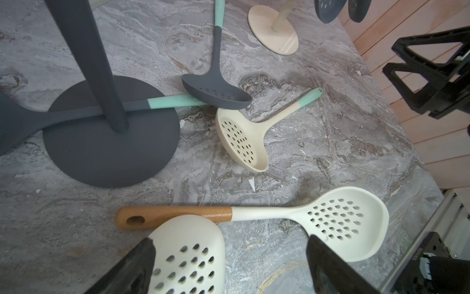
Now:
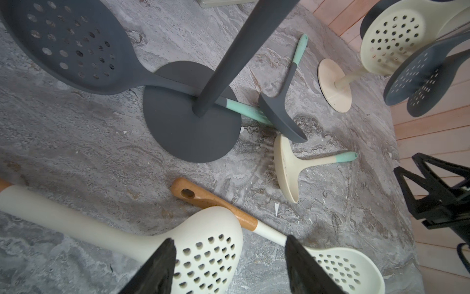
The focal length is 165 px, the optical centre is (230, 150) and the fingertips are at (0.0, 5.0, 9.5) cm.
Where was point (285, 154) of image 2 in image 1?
[241, 125]
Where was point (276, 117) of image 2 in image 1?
[204, 94]
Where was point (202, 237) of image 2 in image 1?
[158, 262]
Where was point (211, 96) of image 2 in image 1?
[112, 107]
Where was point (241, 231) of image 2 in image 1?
[216, 227]
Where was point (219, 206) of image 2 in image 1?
[177, 217]
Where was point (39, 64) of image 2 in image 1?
out of view
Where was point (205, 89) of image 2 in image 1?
[102, 103]
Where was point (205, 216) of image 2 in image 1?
[157, 236]
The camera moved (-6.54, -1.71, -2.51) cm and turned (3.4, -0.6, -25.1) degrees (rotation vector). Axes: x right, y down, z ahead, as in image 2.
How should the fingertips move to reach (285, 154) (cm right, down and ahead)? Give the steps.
In image 1: (241, 125)
Lens distortion: small
With the camera's turn undone = (241, 125) rotated by (-3.4, 0.6, 25.1) degrees = (250, 142)
Shift in x = 250 - 285 = -35 px
Pixels from centre = 250 - 230 = 20 px
Depth = (focal length · move right - pixels from centre · move ahead) / shift = (165 · (-6.54) - 20 · (-2.51)) / (-35) = (-1079.1 - (-50.2)) / (-35) = -1028.9 / (-35) = 29.4 cm
Right of the camera = (x - centre x) · depth / focal length = (285 - 230) · 29.4 / 165 = 9.8 cm
Down from the camera = (y - centre y) · depth / focal length = (154 - 150) · 29.4 / 165 = 0.7 cm
Offset = (right, down, depth) - fingertips = (9.8, 0.7, 29.4) - (0.0, 5.0, 9.5) = (9.8, -4.3, 19.9) cm
Is that point where the fingertips would close? no
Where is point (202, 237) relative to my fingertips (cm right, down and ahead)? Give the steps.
In image 1: (158, 262)
Lens distortion: small
With the camera's turn undone = (158, 262) rotated by (-3.4, 0.6, 25.1) degrees = (113, 233)
Shift in x = 113 - 202 = -89 px
Pixels from centre = 113 - 230 = -117 px
Depth = (focal length · move right - pixels from centre · move ahead) / shift = (165 · (-6.54) - (-117) · (-2.51)) / (-89) = (-1079.1 - 293.67) / (-89) = -1372.77 / (-89) = 15.4 cm
Right of the camera ≈ -2.7 cm
Down from the camera ≈ 7.6 cm
Offset = (right, down, depth) - fingertips = (-2.7, 7.6, 15.4) - (0.0, 5.0, 9.5) = (-2.7, 2.6, 5.9) cm
Is that point where the fingertips would close? no
